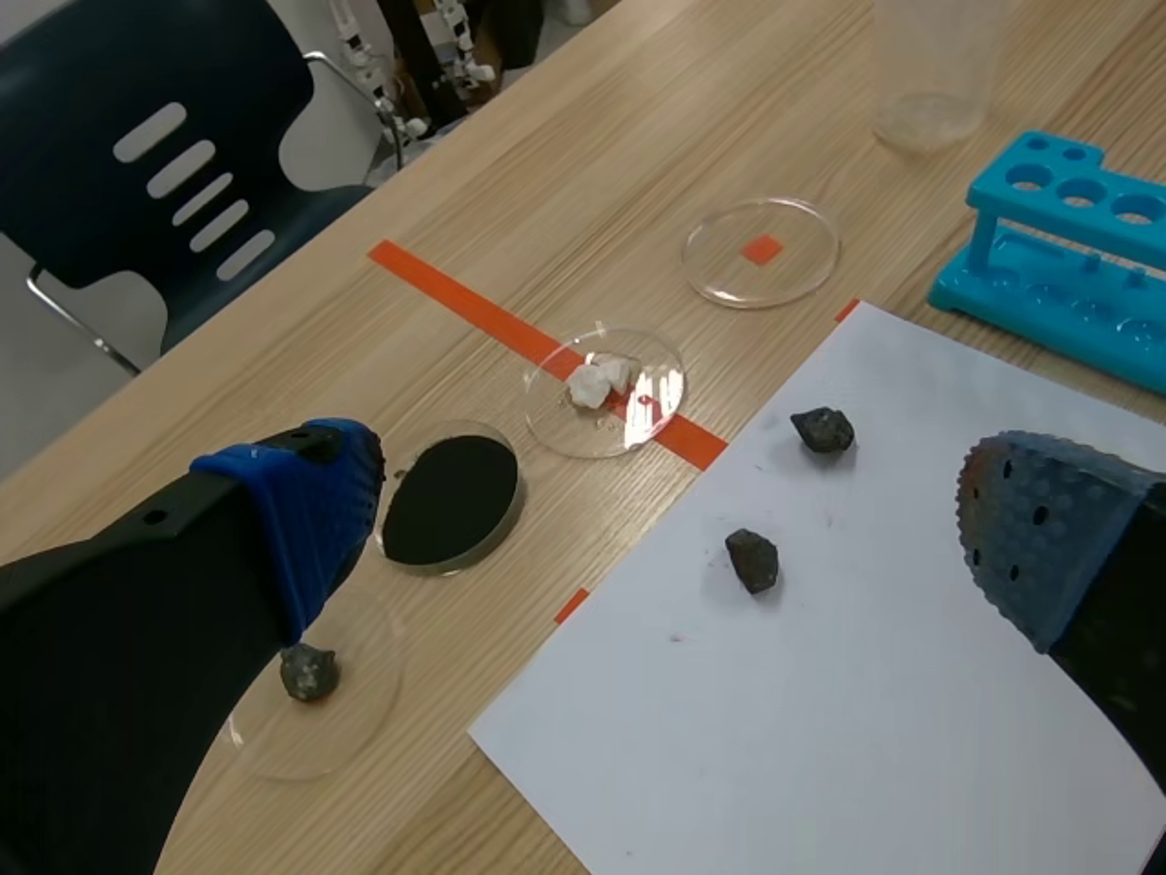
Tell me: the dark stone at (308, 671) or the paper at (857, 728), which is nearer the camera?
It's the paper.
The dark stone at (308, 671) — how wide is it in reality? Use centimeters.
Around 2.6 centimeters, I'd say.
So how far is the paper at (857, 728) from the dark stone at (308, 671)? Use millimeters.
Looks like 237 millimeters.
